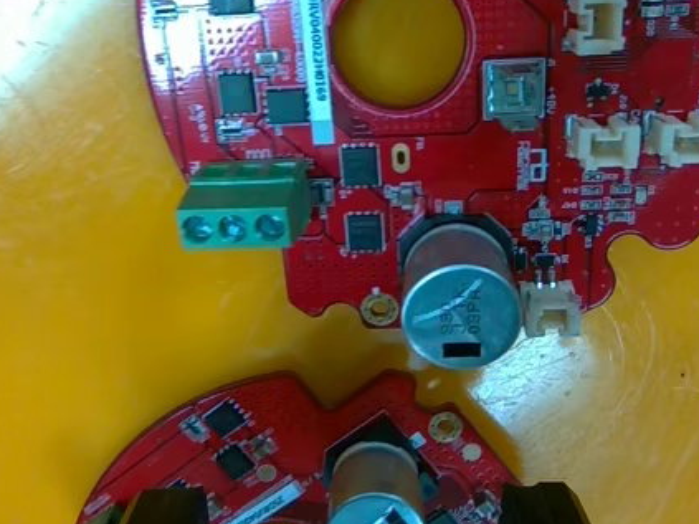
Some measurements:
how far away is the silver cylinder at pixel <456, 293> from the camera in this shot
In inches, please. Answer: 3.3 inches.
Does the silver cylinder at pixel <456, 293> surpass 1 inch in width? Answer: No.
